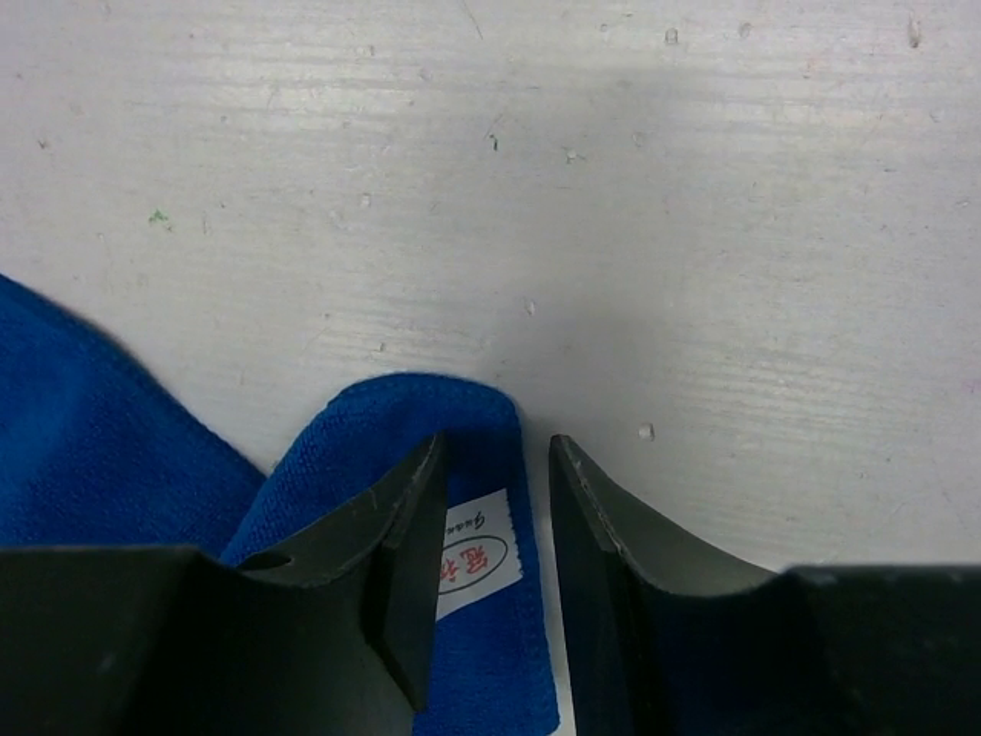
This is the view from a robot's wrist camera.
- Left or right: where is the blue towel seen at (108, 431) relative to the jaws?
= left
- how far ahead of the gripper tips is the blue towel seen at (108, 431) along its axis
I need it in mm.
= 8
